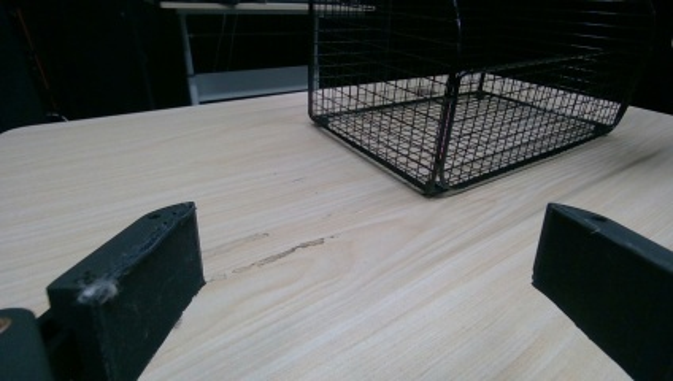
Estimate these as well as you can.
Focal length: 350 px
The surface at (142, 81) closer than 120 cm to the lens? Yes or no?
No.

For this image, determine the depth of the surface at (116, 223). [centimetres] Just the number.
23.6

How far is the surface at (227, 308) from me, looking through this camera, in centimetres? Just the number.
17.8

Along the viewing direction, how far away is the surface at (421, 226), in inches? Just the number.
9.7

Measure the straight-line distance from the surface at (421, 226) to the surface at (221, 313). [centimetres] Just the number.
14.3

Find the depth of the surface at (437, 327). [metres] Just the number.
0.171

